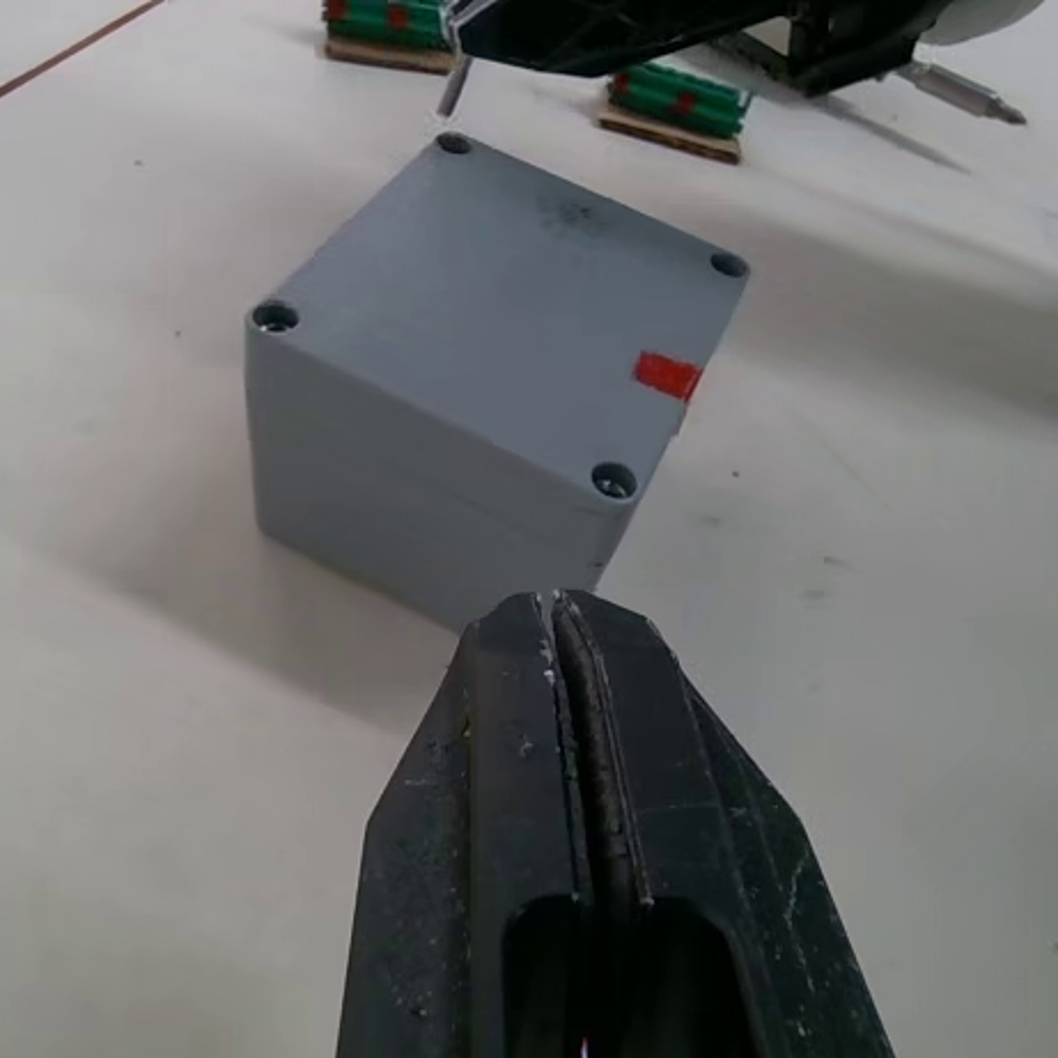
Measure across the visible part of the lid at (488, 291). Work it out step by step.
Actual span ≈ 6.9 cm
Edges: (347, 226), (693, 386)
Span in pixels = √((693 - 347)² + (386 - 226)²) = 381 px
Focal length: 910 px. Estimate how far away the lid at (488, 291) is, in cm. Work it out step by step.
Depth = focal length × actual span / span in pixels = 910 × 6.9 / 381 = 16.5 cm
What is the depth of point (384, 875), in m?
0.066
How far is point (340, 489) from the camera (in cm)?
16.6
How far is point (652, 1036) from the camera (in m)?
0.061
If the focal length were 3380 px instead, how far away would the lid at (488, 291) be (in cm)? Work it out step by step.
Depth = focal length × actual span / span in pixels = 3380 × 6.9 / 381 = 61.2 cm
